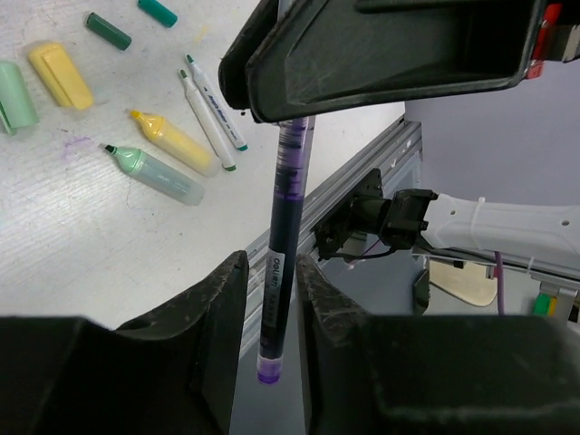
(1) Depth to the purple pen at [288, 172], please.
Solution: 0.108 metres
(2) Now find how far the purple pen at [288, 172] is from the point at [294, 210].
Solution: 0.012 metres
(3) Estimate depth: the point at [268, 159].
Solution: 0.439 metres
